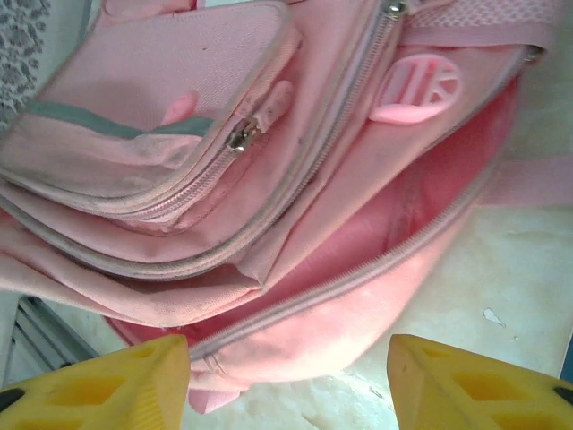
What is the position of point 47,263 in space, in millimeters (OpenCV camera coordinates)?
(-116, 22, 169)

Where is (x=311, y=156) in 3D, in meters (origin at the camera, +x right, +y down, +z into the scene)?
(0.011, -0.028, 0.156)

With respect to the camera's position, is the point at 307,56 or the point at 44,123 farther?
the point at 44,123

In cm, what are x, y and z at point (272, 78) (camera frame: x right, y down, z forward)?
(-0.6, -6.5, 16.2)

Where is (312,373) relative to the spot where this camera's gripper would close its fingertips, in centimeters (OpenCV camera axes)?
(1.4, 5.7, 11.6)

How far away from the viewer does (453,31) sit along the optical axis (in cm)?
16.7

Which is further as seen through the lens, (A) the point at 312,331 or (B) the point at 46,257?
(A) the point at 312,331

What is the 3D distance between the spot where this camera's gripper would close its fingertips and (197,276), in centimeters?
7.7

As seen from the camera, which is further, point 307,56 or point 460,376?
point 307,56

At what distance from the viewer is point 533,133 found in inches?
7.19

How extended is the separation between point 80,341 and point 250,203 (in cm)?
44.0

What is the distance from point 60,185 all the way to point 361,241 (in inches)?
6.14

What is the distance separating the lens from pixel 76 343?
0.472 meters

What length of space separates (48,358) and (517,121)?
0.636m

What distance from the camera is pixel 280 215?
157 mm

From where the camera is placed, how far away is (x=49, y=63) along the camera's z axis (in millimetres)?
575

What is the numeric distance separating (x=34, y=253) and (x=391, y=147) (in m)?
0.179

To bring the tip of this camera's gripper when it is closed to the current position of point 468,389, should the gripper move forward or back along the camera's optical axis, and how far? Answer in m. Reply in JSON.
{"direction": "back", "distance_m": 0.022}

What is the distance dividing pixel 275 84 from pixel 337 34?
0.127 ft

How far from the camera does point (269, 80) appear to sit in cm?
16.0

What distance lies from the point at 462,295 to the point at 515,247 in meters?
0.038

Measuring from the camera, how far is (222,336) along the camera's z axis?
0.201 m

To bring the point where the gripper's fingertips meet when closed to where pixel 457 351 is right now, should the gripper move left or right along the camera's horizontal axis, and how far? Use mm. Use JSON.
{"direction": "right", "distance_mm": 38}

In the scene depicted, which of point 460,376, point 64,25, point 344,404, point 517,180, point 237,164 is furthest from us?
point 64,25

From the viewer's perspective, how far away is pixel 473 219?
19.8 centimetres

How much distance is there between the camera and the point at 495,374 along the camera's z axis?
70 millimetres

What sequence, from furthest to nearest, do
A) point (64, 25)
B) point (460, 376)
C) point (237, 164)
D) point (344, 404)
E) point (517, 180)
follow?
point (64, 25)
point (344, 404)
point (517, 180)
point (237, 164)
point (460, 376)
